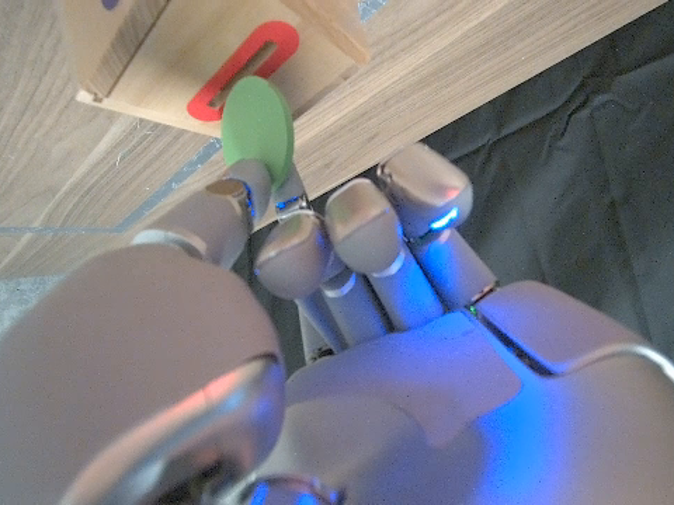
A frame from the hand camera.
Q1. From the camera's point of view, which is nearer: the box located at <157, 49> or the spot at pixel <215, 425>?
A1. Closer: the spot at pixel <215, 425>

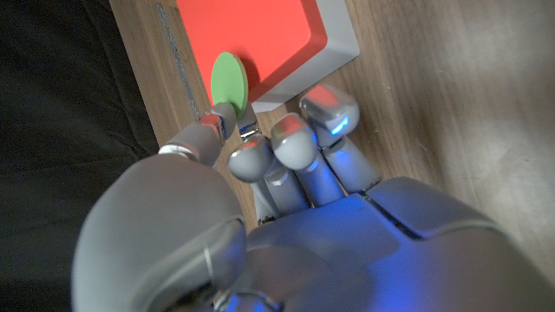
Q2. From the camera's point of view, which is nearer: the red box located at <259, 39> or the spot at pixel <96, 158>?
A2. Closer: the red box located at <259, 39>

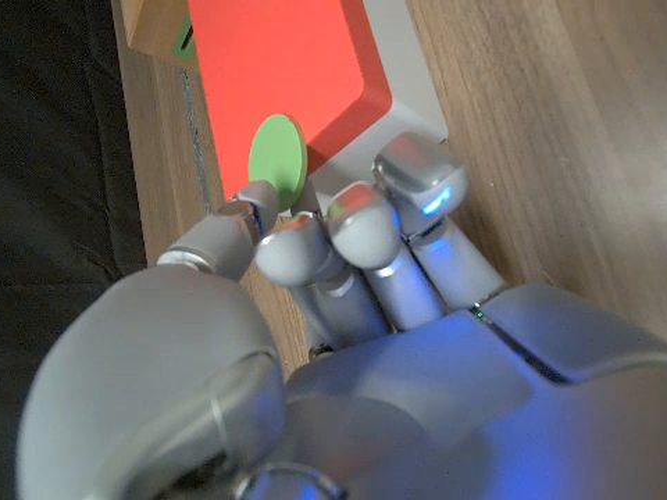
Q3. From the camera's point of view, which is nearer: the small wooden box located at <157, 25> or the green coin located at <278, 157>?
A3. Closer: the green coin

